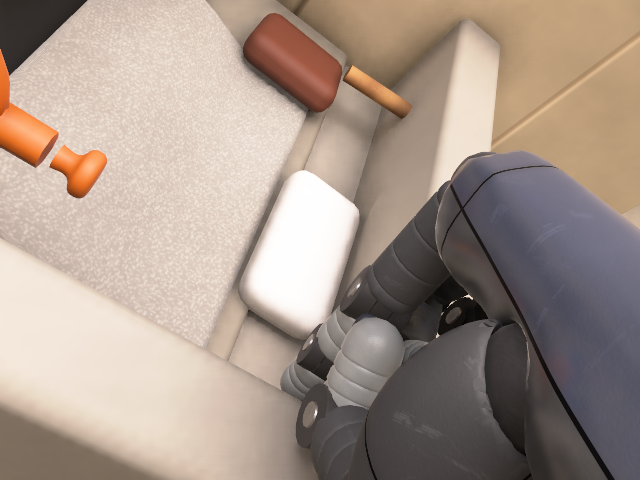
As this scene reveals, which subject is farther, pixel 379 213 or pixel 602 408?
pixel 379 213

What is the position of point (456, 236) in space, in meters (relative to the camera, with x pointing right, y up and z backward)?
(0.028, 0.001, -0.123)

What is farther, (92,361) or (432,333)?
(432,333)

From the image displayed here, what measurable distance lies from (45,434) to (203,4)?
1.362ft

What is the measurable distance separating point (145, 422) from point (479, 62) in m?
0.47

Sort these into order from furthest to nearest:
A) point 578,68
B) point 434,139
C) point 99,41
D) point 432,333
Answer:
point 578,68, point 434,139, point 99,41, point 432,333

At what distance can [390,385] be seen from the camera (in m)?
0.11

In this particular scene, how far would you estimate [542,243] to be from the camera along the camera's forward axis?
10.1 cm

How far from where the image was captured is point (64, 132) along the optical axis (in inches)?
13.94

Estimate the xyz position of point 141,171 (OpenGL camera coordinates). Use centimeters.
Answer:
(-11.6, 4.5, -38.6)

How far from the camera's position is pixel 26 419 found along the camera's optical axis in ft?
0.43

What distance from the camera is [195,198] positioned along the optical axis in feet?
1.36

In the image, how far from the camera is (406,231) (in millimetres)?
152

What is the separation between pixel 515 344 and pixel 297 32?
0.50m

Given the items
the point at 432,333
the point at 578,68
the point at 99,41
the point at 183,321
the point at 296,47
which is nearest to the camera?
the point at 432,333

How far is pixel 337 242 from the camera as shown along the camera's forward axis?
1.473 ft

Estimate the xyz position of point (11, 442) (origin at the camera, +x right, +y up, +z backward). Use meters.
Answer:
(-0.077, -0.050, -0.147)

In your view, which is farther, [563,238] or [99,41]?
[99,41]

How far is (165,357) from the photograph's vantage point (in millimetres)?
147

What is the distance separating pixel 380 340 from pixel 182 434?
5.3 centimetres

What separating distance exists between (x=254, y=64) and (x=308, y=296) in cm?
21.3

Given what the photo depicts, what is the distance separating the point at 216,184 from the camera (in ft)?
1.41

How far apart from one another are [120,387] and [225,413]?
2.7 centimetres
